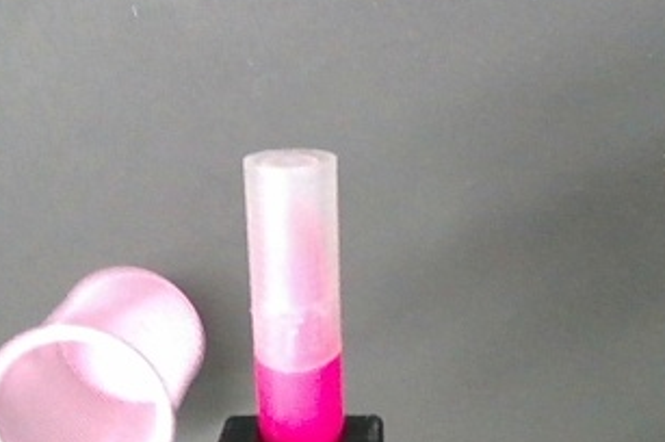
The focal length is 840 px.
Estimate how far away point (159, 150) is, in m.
0.459
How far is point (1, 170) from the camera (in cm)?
46.3
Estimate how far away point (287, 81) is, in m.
0.450
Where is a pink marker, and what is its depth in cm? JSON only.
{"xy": [291, 185], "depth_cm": 13.1}
